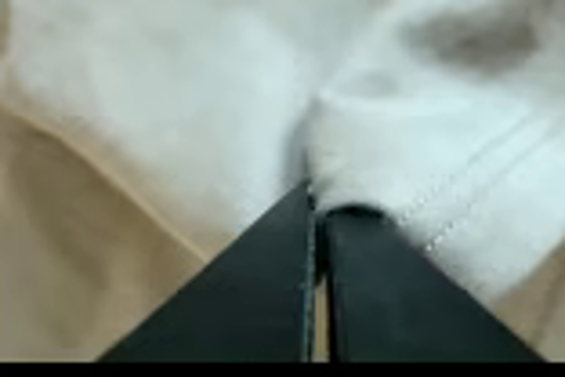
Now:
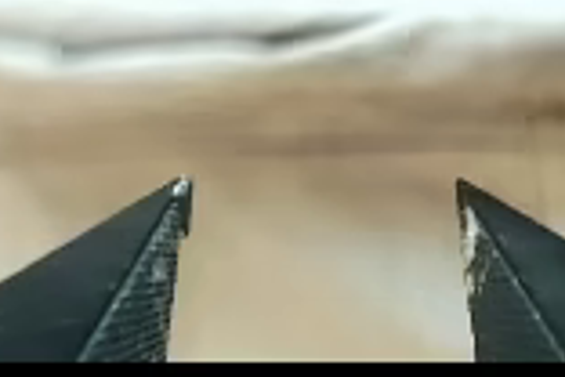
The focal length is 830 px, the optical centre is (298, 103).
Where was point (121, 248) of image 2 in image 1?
on the gripper
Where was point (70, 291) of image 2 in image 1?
on the gripper
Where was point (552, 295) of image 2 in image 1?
on the gripper
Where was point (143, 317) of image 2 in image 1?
on the gripper
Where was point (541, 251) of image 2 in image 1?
on the gripper
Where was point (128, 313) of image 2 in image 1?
on the gripper
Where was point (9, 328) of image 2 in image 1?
on the gripper
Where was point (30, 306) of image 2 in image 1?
on the gripper
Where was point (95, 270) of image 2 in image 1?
on the gripper
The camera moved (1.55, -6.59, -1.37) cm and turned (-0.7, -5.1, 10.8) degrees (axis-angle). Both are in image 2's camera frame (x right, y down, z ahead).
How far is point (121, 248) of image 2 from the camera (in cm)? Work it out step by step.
Match in image 1: it moves with the camera, so can't triangulate
Depth ≈ 13.1 cm
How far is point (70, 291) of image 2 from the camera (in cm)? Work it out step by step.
Match in image 1: it moves with the camera, so can't triangulate
Depth ≈ 11.5 cm
